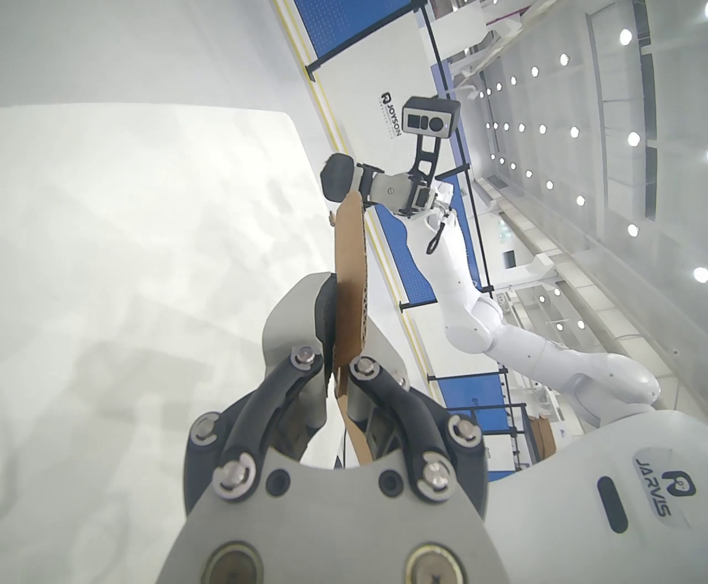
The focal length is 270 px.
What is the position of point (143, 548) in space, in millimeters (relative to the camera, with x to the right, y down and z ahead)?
(-156, 201, 190)

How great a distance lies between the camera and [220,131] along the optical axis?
376 millimetres

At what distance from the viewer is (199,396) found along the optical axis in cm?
27.0

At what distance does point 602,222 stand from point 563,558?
6.098m

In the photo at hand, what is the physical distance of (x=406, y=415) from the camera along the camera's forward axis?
0.242 ft

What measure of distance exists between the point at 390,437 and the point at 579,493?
1.538 ft

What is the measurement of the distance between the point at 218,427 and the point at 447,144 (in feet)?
10.310

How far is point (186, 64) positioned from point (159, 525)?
1670mm

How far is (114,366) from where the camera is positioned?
207 millimetres

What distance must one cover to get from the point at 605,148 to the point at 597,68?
3.741 ft

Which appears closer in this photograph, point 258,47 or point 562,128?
point 258,47

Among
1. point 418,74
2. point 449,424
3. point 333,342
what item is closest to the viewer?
point 449,424

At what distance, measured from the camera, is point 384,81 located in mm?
2375

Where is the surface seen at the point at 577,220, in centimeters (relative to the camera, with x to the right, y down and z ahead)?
(466.3, -148.6, 492.1)

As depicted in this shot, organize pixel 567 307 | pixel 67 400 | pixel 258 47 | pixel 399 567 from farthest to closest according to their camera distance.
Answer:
pixel 567 307 → pixel 258 47 → pixel 67 400 → pixel 399 567

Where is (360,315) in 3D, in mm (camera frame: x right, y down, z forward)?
(9, 7, 104)

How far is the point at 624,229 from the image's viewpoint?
3876 mm

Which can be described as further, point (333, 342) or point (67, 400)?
point (67, 400)

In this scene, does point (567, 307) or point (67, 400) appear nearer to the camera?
point (67, 400)

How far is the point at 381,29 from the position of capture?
7.137ft

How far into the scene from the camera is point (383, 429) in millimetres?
82

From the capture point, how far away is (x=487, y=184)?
21.029 ft

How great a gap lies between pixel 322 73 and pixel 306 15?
0.484 meters
